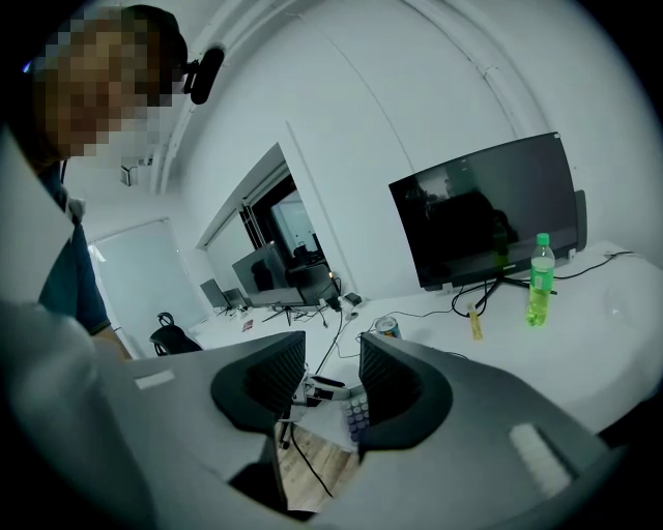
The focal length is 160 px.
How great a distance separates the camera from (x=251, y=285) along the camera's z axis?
1.037m

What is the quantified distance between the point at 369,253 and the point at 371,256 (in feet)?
0.063

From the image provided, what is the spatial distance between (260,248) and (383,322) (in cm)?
71.2

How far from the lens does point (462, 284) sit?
51.2cm

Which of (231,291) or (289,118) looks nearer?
(289,118)

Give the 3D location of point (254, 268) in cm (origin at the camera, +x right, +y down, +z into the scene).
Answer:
(-48.2, 5.2, 92.4)

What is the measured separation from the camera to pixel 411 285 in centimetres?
72.5

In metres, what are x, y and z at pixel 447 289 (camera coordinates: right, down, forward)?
(0.471, 0.118, 0.545)

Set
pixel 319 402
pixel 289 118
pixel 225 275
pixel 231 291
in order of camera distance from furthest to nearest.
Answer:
pixel 225 275 > pixel 231 291 > pixel 289 118 > pixel 319 402

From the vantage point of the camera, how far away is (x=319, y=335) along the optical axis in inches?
26.01

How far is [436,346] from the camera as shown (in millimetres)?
364

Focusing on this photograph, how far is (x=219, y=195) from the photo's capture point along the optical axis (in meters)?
1.236

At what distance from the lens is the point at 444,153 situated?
0.482 metres

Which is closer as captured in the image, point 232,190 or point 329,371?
point 329,371

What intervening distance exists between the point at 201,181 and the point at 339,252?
1.798 m

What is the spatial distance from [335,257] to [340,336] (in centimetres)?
42.1

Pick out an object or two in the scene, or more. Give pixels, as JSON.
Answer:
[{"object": "calculator", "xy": [354, 415]}]

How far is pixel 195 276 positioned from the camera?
1890 mm
